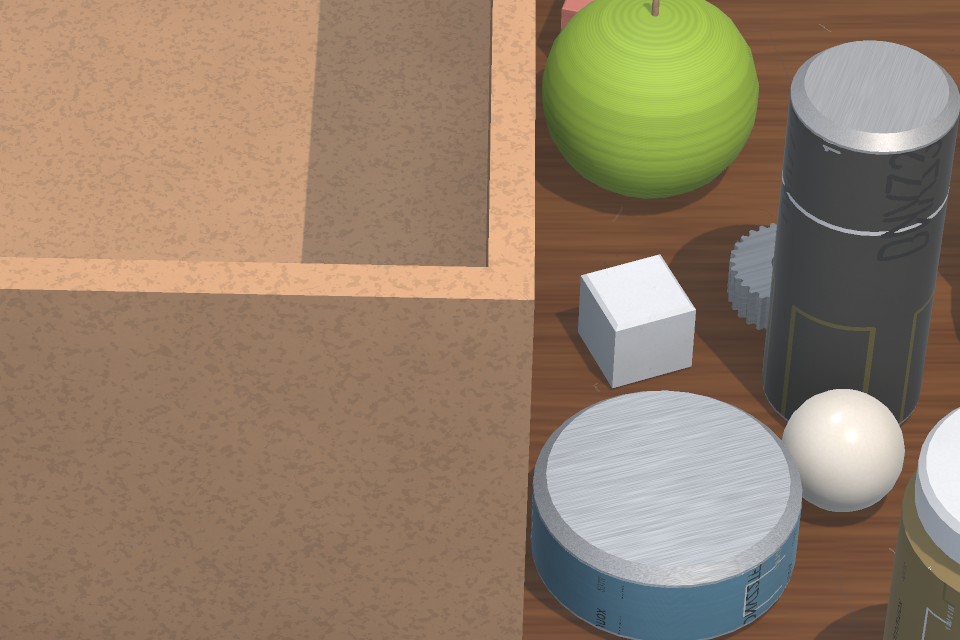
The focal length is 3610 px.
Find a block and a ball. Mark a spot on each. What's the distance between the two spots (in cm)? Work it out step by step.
Block: pixel (636, 321), depth ~ 119.6 cm
Ball: pixel (845, 449), depth ~ 114.7 cm
Gap in the image plane ~ 7.6 cm
Depth gap = 119.6 - 114.7 = 4.9 cm
Straight-line distance = sqrt(gap in the image plane**2 + depth gap**2) = sqrt(7.6**2 + 4.9**2) = 9.0 cm
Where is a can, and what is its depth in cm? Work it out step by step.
Pixel: (859, 225)
Opposite edges: (846, 388), (881, 41)
Size in pixels = sqrt((881 - 846)**2 + (388 - 41)**2) = 349 px
Actual size ~ 11.7 cm
Distance = focal length * actual size / size in pixels = 3610 * 11.7 / 349 = 121.0 cm
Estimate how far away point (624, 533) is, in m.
1.119
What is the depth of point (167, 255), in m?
1.254
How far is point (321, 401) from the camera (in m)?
1.026
